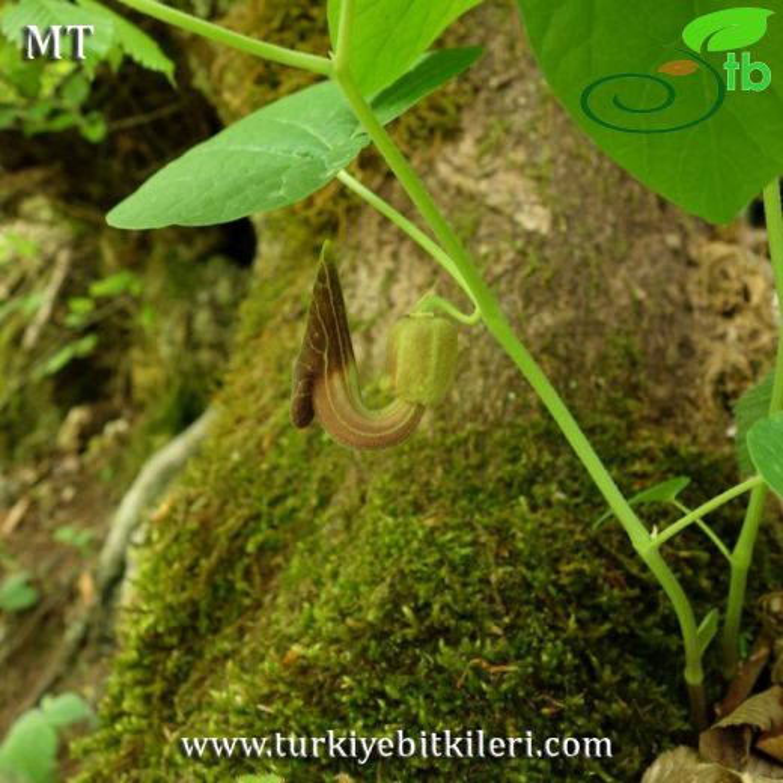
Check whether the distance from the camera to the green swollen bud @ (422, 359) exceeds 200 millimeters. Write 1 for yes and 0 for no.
1
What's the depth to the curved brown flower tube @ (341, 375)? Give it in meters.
0.238 meters
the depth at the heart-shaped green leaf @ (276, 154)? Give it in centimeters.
23.5 centimeters
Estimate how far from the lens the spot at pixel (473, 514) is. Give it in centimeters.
30.5 centimeters
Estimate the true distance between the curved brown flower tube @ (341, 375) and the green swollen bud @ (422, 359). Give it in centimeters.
1.6 centimeters
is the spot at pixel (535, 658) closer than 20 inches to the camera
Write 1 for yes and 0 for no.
1
